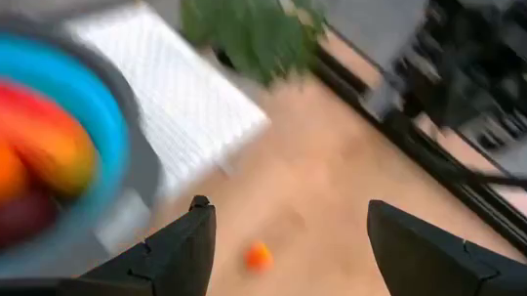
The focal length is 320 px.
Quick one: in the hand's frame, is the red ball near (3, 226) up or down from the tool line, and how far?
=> 5.0 cm down.
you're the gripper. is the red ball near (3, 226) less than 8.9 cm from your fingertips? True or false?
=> False.
